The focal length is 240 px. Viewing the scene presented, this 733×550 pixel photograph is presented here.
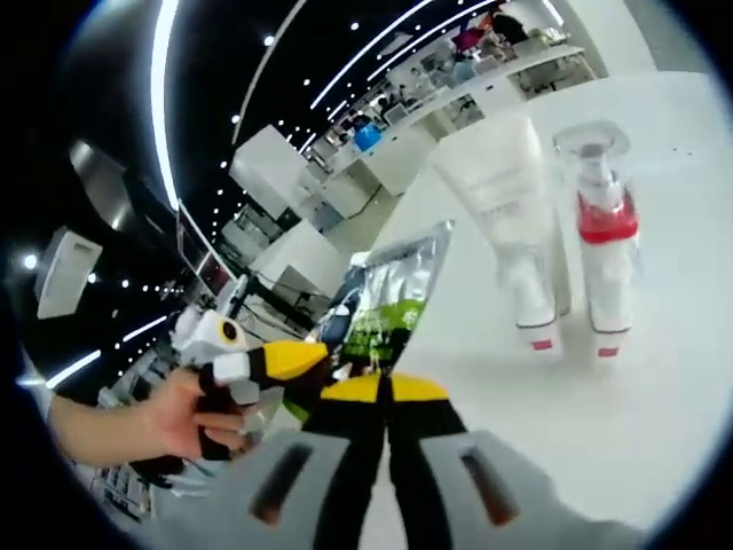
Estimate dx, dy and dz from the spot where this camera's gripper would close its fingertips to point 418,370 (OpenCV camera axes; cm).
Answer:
(3.0, 6.0, 12.6)

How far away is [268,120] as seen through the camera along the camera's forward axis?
388.4 cm

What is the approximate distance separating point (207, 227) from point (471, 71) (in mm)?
6334

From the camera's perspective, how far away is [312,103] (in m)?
4.409

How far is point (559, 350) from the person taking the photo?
0.133m

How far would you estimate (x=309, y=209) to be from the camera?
4.437 meters

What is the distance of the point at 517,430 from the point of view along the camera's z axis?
0.138m

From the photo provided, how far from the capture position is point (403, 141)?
2455 millimetres

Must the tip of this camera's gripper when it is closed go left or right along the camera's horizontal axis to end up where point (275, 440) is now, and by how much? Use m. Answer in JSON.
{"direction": "left", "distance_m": 0.042}

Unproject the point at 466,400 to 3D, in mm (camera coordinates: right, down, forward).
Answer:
(79, 123, 190)

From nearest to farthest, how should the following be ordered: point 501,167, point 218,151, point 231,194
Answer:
point 501,167, point 218,151, point 231,194

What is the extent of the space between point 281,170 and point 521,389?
15.983 feet

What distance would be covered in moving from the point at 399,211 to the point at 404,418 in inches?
23.03

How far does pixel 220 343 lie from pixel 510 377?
278 millimetres

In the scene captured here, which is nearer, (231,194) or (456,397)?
(456,397)

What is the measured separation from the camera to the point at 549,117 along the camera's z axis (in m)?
0.410

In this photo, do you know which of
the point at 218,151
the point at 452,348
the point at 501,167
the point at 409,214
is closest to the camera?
the point at 501,167

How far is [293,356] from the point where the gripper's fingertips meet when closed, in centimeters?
7.9

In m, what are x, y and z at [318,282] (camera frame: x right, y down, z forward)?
(-0.545, 0.120, 2.031)

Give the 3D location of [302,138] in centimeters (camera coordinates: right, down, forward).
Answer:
(-181.9, -300.5, 473.4)

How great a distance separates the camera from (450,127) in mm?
2760

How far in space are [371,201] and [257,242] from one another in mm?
2984

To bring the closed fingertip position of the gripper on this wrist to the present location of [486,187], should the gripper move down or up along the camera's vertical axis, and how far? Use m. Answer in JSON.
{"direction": "up", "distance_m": 0.096}

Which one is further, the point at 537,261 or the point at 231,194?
the point at 231,194

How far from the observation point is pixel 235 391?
0.494 feet

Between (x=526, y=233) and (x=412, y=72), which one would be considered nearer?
(x=526, y=233)

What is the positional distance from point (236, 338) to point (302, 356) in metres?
0.120
